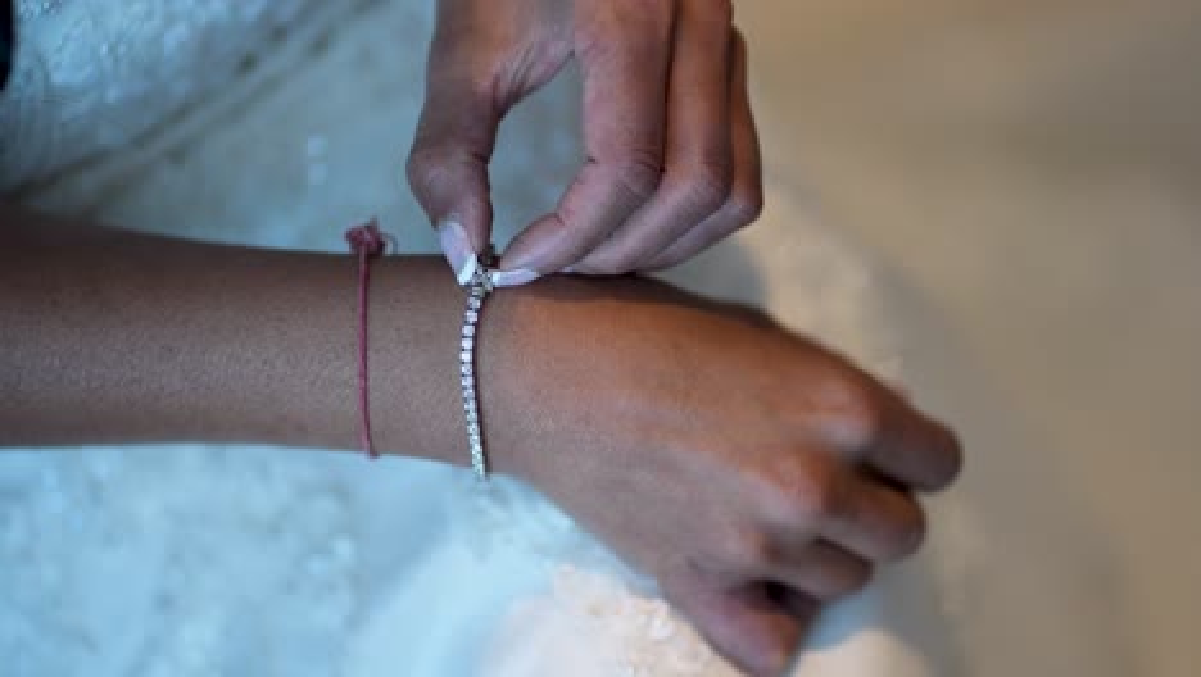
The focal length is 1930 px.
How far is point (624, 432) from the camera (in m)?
0.497
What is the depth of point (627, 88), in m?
0.468
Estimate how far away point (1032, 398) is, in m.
0.623
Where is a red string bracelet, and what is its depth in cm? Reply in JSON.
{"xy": [365, 255], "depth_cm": 51.1}
